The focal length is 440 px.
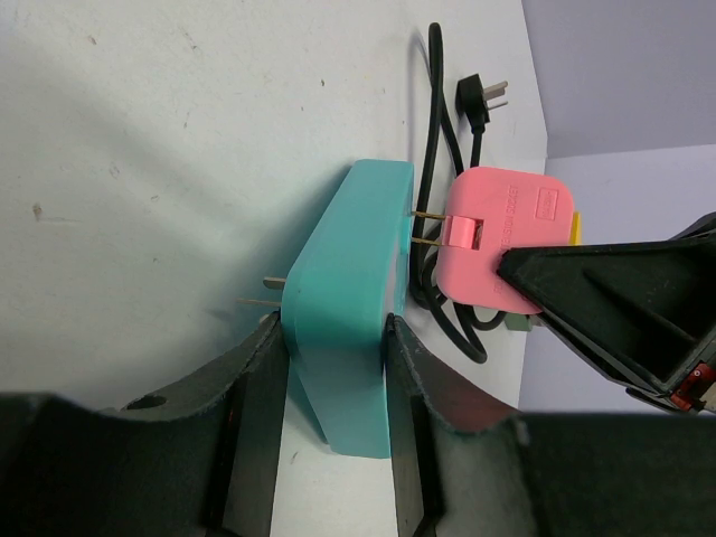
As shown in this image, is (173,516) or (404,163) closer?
(173,516)

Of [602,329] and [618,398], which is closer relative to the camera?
[602,329]

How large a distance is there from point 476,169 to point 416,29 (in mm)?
153

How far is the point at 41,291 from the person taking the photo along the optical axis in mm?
112

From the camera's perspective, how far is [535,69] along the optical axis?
67.4 cm

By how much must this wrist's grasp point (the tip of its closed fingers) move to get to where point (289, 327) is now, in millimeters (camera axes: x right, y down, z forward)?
(-14, -1, -19)

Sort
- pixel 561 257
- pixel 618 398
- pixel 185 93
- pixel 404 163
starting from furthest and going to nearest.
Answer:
1. pixel 618 398
2. pixel 404 163
3. pixel 561 257
4. pixel 185 93

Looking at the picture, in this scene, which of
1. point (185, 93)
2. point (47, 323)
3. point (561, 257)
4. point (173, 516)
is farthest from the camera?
point (561, 257)

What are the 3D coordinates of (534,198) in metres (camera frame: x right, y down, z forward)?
(0.082, -0.033, 0.200)

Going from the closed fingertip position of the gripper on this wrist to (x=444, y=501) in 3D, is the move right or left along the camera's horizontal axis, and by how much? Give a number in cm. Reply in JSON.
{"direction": "right", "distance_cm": 1.8}

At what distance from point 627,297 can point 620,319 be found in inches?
0.41

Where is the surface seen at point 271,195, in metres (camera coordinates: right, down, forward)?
(-0.036, -0.032, 0.185)

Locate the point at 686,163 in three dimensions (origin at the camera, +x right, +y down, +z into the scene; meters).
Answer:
(0.567, -0.185, 0.744)

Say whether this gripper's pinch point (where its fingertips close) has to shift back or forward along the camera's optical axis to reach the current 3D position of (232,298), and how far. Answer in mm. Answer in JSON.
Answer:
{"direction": "forward", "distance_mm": 19}

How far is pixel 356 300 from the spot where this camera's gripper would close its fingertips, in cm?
2.5

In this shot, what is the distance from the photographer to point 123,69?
0.420ft

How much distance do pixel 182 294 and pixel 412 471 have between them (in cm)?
10.5

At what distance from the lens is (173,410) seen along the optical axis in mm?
69

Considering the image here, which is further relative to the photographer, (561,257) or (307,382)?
(561,257)

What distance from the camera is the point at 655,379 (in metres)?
0.173

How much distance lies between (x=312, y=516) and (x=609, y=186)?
80.4cm

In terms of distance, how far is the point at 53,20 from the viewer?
112 mm

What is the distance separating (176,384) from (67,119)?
0.081 metres

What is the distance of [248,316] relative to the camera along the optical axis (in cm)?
17.7

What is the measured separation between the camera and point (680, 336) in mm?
173

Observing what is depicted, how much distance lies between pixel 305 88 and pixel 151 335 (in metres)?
0.129

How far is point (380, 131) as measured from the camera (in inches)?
10.33
